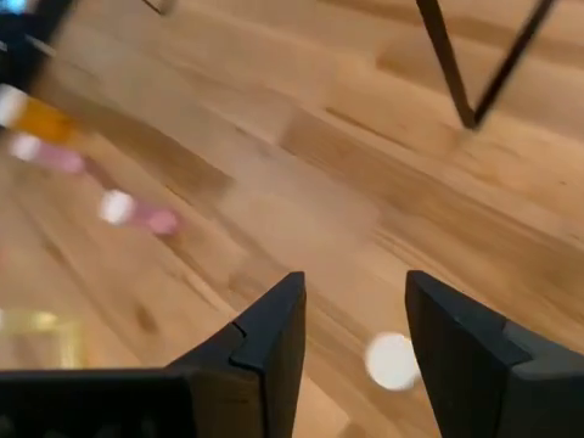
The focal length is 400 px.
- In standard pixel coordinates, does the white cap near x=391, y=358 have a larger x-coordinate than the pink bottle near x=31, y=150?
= yes
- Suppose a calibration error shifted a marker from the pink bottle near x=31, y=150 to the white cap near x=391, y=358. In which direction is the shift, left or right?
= right
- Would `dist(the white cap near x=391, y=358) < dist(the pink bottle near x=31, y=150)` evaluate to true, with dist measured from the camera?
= yes
